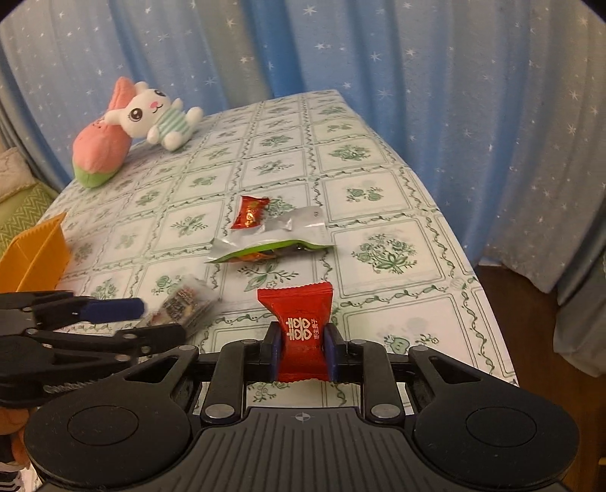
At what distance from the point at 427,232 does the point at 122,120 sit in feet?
1.845

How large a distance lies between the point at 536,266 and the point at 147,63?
1581 millimetres

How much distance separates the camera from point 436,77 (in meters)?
0.535

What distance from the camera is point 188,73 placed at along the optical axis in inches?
25.04

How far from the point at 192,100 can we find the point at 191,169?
0.466 m

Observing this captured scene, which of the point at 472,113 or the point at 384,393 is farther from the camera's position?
the point at 472,113

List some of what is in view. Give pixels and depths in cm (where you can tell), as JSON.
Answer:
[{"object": "red candy", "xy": [299, 333], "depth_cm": 13.7}, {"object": "orange tray", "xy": [34, 254]}, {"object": "table", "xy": [398, 212], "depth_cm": 26.3}]

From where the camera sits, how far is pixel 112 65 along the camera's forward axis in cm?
60.8

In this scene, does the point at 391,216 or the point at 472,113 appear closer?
the point at 391,216

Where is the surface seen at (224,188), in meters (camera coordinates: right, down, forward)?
(-0.099, -0.095, 0.347)

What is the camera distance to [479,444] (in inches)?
1.58

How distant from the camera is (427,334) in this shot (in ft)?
0.582

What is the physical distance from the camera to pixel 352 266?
0.230 meters

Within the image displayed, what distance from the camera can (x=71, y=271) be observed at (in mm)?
317

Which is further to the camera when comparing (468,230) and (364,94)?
(468,230)

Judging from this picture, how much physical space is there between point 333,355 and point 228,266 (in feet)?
0.593

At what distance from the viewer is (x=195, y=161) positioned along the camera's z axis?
1.409 ft

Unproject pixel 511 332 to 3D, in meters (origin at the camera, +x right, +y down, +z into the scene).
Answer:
(0.819, 0.275, 0.858)
